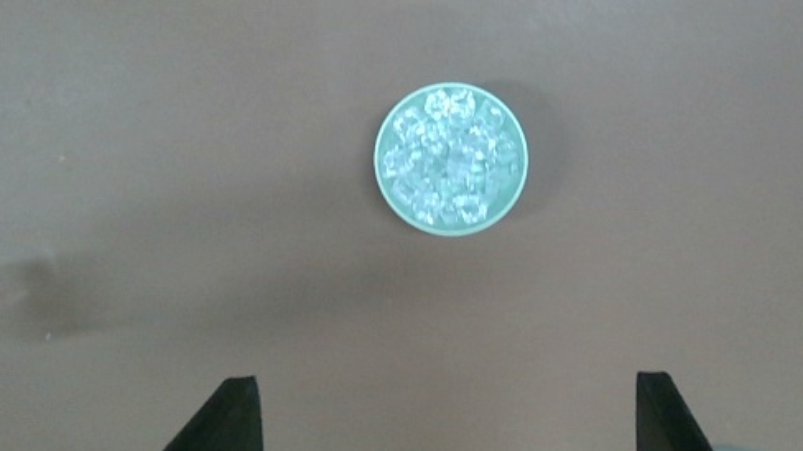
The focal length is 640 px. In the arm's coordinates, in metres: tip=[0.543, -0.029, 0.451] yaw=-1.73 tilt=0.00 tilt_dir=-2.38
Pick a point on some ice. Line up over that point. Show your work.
Ice: at (450, 158)
Going straight down, the gripper lands at: (473, 166)
Offset right in the picture ~ -0.021 m
Offset up in the picture ~ 0.007 m
Picture right, in the arm's axes = (cos(yaw), sin(yaw)) = (cos(-1.73), sin(-1.73)) = (-0.159, -0.987)
Picture up, in the arm's axes = (-sin(yaw), cos(yaw)) = (0.987, -0.159)
Move = offset right * picture right + offset up * picture up = -0.021 * (-0.159, -0.987) + 0.007 * (0.987, -0.159) = (0.010, 0.020) m
New position = tip + move = (0.543, -0.029) + (0.010, 0.020) = (0.553, -0.009) m
Distance to move = sqrt(0.010**2 + 0.020**2) = 0.022 m
Already lined up (within 0.02 m)? 0.022 >= 0.02, so no
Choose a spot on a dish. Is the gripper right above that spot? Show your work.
Dish: at (384, 188)
Going straight down, the gripper lands at: (473, 166)
Offset right in the picture ~ -0.079 m
Offset up in the picture ~ -0.018 m
Picture right, in the arm's axes = (cos(yaw), sin(yaw)) = (cos(-1.73), sin(-1.73)) = (-0.159, -0.987)
Picture up, in the arm's axes = (-sin(yaw), cos(yaw)) = (0.987, -0.159)
Move = offset right * picture right + offset up * picture up = -0.079 * (-0.159, -0.987) + (-0.018) * (0.987, -0.159) = (-0.005, 0.081) m
New position = tip + move = (0.543, -0.029) + (-0.005, 0.081) = (0.538, 0.052) m
Distance to move = sqrt((-0.005)**2 + 0.081**2) = 0.081 m
Lined up (within 0.02 m)? 0.081 >= 0.02, so no
